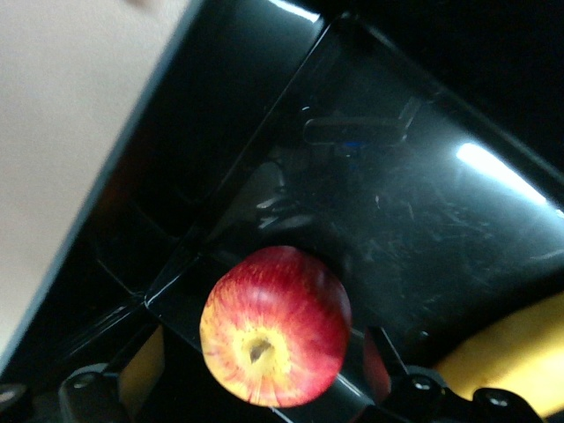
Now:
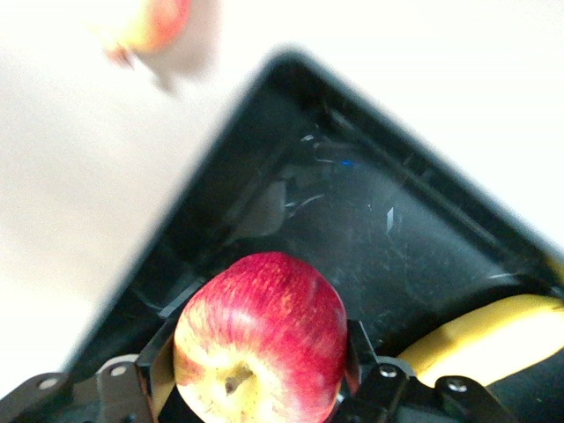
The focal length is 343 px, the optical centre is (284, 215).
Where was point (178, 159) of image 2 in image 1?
hidden
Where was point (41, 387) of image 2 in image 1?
on the gripper
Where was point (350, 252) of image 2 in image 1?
[387, 219]
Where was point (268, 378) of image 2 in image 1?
moved
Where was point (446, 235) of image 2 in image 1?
[521, 193]
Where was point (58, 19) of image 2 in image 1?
out of view
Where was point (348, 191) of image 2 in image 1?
[386, 136]
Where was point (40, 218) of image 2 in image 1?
out of view
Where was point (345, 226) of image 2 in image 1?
[382, 183]
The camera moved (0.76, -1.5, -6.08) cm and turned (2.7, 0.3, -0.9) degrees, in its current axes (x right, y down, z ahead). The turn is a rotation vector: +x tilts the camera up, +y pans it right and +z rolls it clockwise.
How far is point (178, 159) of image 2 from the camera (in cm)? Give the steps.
Match in image 1: hidden, so can't triangulate
Depth by eye ≈ 26.1 cm
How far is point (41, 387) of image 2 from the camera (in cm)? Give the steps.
Match in image 1: it moves with the camera, so can't triangulate
Depth by eye ≈ 10.0 cm
